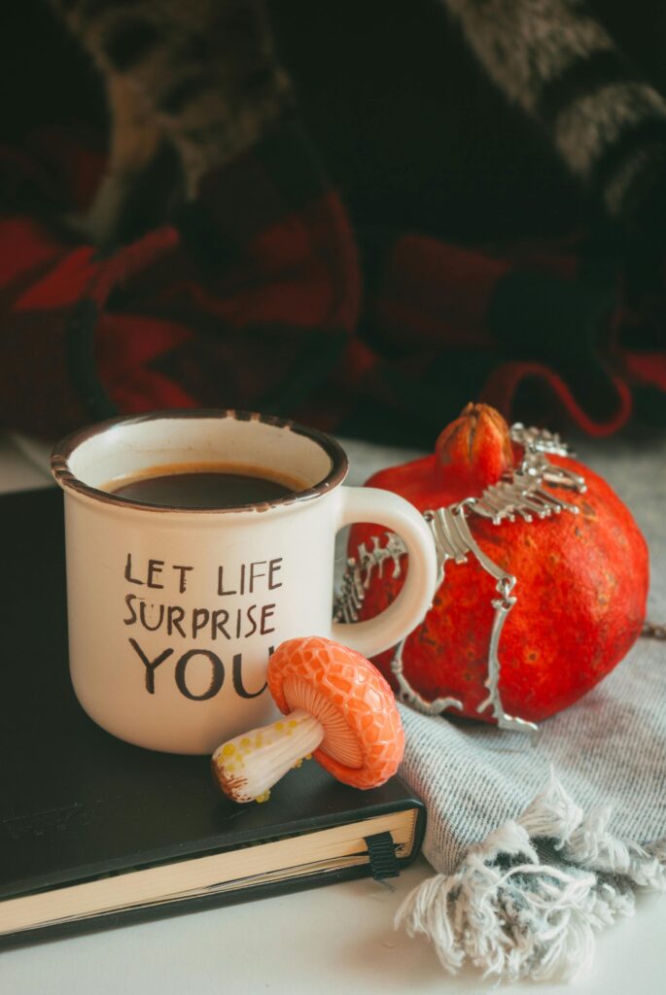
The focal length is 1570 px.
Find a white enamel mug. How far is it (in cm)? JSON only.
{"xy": [210, 572], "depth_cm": 42.9}
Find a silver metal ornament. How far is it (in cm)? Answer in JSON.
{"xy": [462, 546], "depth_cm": 48.9}
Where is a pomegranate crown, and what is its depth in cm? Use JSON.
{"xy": [474, 448], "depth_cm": 49.9}
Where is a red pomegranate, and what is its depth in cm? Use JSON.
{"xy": [543, 566], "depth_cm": 48.8}
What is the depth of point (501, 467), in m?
0.506
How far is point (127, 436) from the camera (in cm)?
47.4
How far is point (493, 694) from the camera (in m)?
0.492
